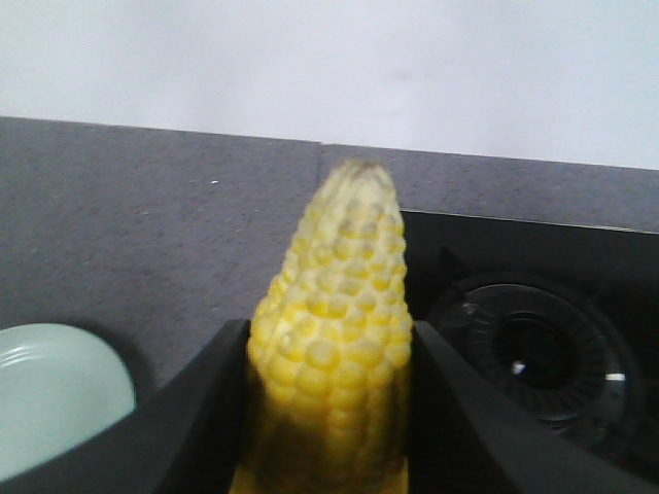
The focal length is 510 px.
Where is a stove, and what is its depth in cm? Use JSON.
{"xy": [543, 309], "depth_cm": 45.2}
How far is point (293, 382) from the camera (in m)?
0.095
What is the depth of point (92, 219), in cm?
56.2
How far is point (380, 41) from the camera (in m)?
0.529
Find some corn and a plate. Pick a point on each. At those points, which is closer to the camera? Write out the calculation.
Corn: pixel (327, 347), depth ≈ 9.4 cm
Plate: pixel (65, 383), depth ≈ 43.5 cm
Comparison: 9.4 < 43.5
Closer: corn
